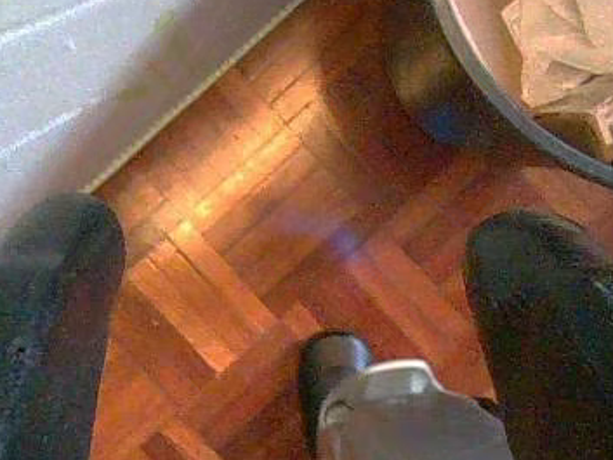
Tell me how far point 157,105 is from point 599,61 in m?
0.319

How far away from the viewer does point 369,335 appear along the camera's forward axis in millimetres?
630

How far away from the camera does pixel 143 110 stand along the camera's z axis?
1.718 ft

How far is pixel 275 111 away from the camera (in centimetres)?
61.3

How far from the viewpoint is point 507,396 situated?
0.097 metres

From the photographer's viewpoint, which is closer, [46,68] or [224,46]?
[46,68]

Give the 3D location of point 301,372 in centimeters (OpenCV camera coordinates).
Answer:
(-0.6, 12.3, 61.5)

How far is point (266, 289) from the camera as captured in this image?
0.623m

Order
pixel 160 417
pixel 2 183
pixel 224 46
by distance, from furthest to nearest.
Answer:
pixel 160 417 > pixel 224 46 > pixel 2 183

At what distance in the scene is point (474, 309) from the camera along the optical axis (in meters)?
0.107

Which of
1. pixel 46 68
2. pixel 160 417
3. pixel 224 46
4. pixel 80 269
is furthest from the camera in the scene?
pixel 160 417

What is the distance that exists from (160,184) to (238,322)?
139 millimetres

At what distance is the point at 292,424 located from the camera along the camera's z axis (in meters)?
0.628

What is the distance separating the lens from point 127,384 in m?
0.621

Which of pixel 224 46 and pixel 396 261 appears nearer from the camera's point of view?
pixel 224 46

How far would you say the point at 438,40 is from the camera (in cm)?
38.1

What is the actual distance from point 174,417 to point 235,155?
0.781ft

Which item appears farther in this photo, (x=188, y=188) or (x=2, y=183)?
(x=188, y=188)

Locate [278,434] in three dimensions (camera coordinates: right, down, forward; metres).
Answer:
(-0.026, 0.180, 0.628)

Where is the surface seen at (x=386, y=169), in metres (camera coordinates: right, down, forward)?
(0.068, -0.053, 0.622)

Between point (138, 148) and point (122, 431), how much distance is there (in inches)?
9.91

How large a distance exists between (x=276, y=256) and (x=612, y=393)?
0.558 m

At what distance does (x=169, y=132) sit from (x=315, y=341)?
221mm
